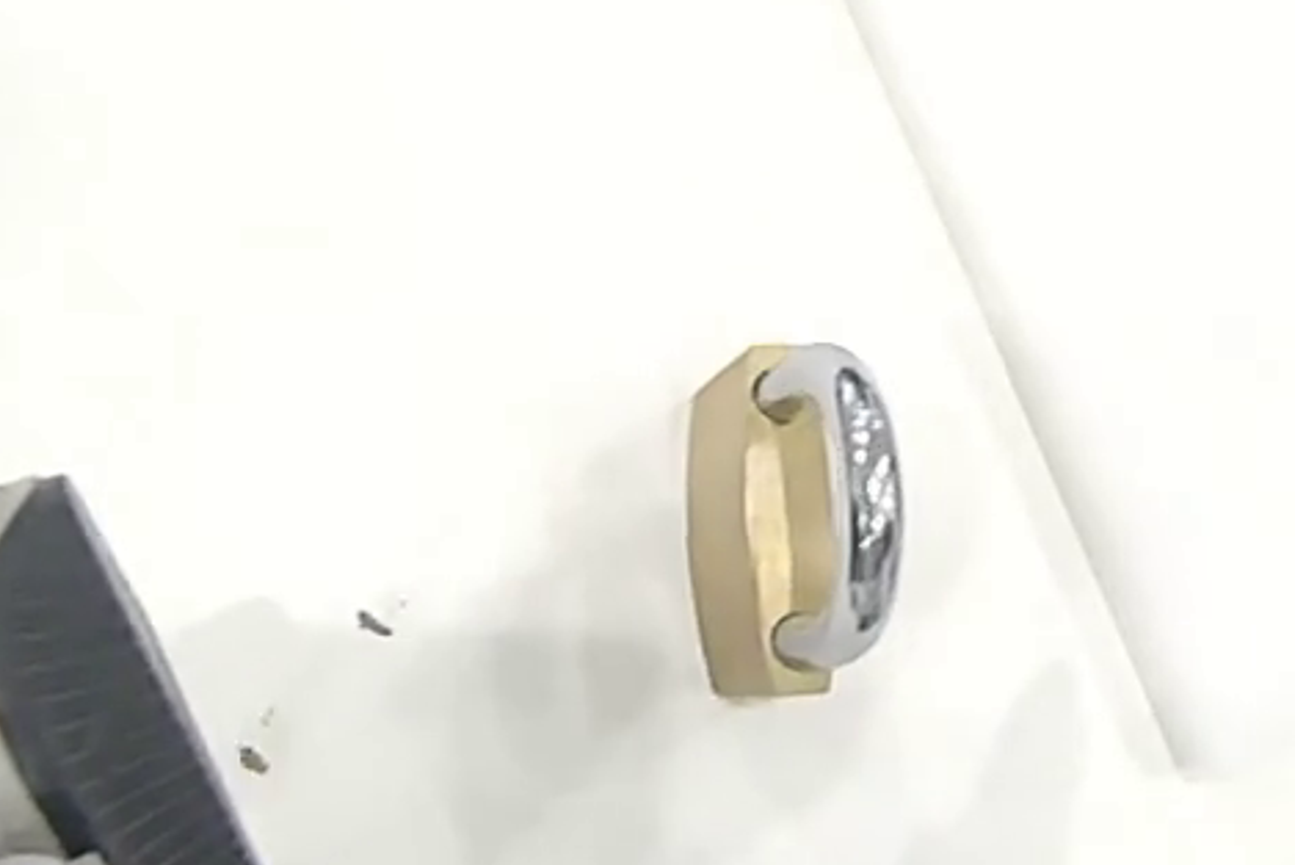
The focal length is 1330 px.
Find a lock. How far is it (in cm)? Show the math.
Position in the image: (785, 523)
Edge pixels: (793, 346), (793, 697)
Apparent size = 697 − 346 = 351 px
True size ≈ 4.7 cm
Distance from the camera = focal length × true size / apparent size = 1330 × 4.7 / 351 = 17.8 cm
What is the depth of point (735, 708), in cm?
19.7
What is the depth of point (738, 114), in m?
0.20
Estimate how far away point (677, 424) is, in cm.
19.8
